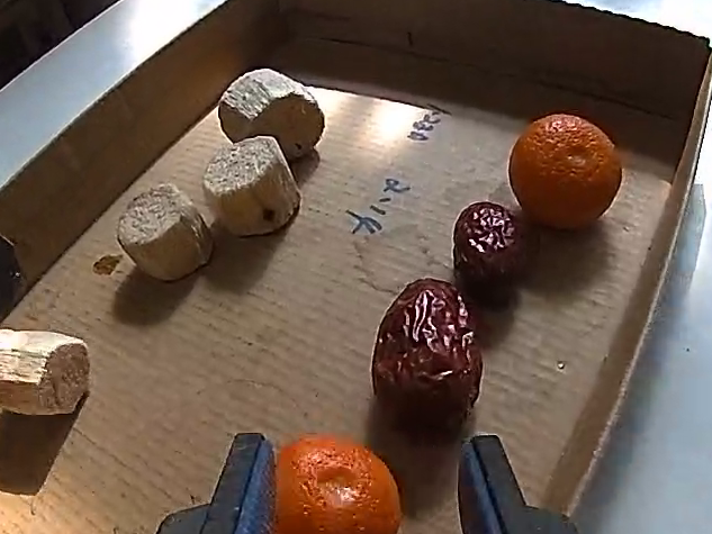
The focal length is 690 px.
Query: If a horizontal line sweeps up the photo from its bottom edge, which would it touch first, the orange located at column 336, row 525 or the dark date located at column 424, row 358?
Result: the orange
Query: If y increases upward from the bottom of the image, is the y of the orange located at column 336, row 525 minus the y of the dark date negative or positive?
Result: negative
